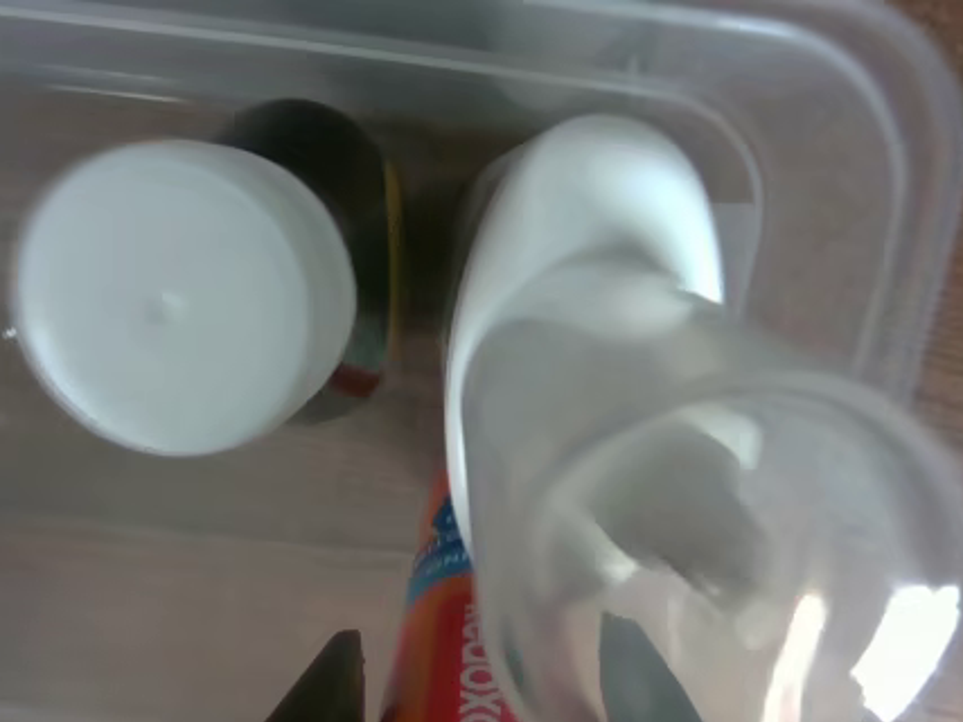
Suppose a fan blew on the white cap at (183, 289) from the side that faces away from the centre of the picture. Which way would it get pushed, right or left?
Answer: right
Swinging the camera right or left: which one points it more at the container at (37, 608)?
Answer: left
